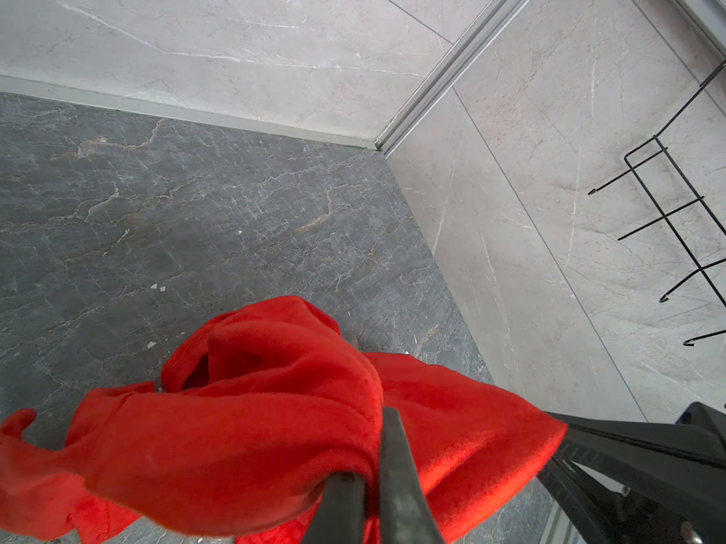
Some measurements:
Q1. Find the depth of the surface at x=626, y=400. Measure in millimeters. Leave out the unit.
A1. 485

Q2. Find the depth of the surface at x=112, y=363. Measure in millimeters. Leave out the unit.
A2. 268

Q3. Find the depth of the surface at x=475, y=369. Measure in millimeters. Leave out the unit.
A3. 556

